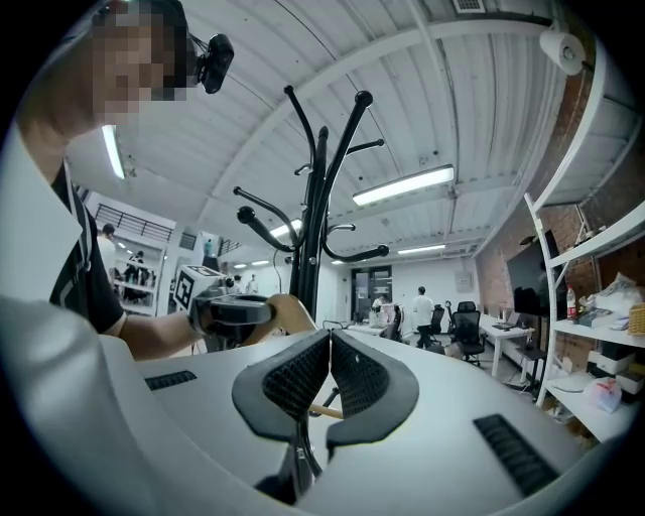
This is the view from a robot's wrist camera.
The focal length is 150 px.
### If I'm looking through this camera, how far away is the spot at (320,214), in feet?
Its depth is about 0.8 feet.

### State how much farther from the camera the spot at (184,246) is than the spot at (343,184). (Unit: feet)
About 5.9 feet.

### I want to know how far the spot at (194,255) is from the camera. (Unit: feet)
Close to 13.7 feet.

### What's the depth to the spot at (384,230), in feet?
Estimated at 11.5 feet.

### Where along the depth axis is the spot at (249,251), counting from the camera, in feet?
Roughly 15.0 feet from the viewpoint.

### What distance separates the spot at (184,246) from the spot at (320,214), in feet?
Best guess: 19.6 feet.

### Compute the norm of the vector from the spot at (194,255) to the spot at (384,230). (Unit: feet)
Somewhere around 19.5 feet.

